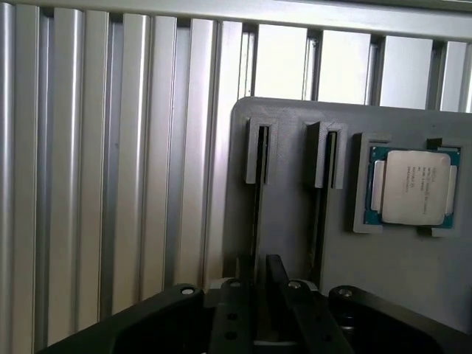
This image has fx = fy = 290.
**Which vertical line of a 3x3 composition grid lies closer to the processor: left or right?**
right

**If the image is split into two equal columns numbered 0 and 1 from the right, which holds the processor, column 0 or column 1?**
column 0

